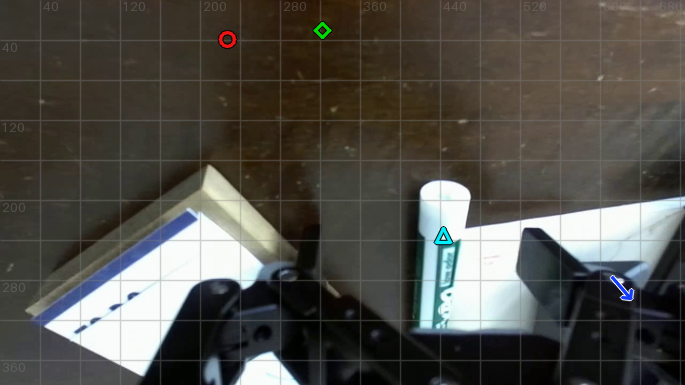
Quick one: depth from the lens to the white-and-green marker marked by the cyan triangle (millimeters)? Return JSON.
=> {"value_mm": 158}
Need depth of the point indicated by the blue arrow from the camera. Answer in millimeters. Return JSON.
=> {"value_mm": 108}
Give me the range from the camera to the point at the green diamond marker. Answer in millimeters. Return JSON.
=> {"value_mm": 124}
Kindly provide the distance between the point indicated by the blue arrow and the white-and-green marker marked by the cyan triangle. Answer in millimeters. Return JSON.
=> {"value_mm": 64}
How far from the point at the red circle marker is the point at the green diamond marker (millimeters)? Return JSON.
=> {"value_mm": 30}
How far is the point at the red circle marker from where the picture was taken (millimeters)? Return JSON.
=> {"value_mm": 121}
